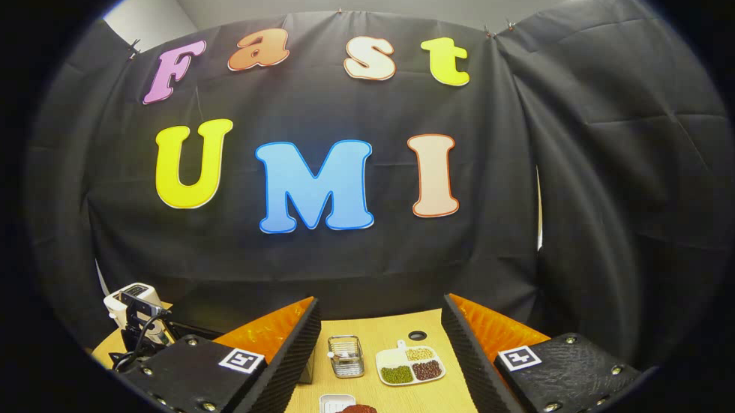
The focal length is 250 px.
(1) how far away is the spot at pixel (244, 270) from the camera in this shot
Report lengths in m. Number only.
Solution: 0.67
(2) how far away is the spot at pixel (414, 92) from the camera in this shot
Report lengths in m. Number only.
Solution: 0.77
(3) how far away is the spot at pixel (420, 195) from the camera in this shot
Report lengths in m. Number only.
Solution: 0.78
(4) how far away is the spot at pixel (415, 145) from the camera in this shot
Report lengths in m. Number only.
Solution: 0.78
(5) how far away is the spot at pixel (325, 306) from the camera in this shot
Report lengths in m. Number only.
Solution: 0.71
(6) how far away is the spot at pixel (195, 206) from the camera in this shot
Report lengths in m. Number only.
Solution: 0.63
